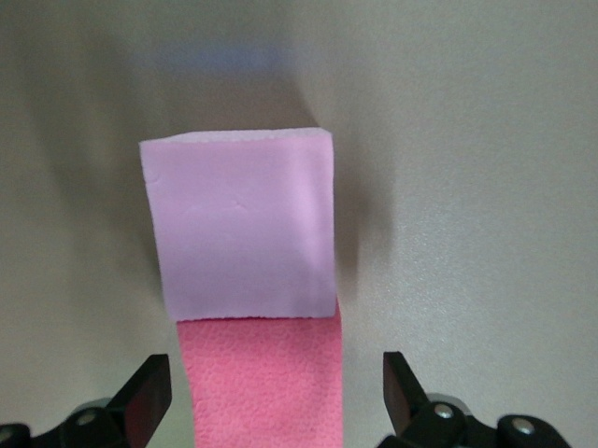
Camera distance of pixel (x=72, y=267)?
~7.6in
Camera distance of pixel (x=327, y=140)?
~4.3in
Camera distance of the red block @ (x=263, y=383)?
~5.3in
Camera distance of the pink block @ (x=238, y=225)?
~4.6in
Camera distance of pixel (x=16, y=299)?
~7.9in
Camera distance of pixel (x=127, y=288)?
~7.7in
